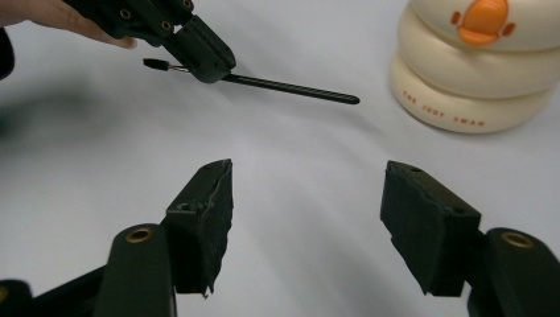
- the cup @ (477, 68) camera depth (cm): 15.0
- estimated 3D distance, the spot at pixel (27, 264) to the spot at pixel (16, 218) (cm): 4.5
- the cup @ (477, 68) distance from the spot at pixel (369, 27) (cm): 15.1
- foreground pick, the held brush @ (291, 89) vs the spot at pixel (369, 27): held brush @ (291, 89)
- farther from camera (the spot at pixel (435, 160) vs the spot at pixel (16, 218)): spot at pixel (16, 218)
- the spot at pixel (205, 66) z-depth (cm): 19.2
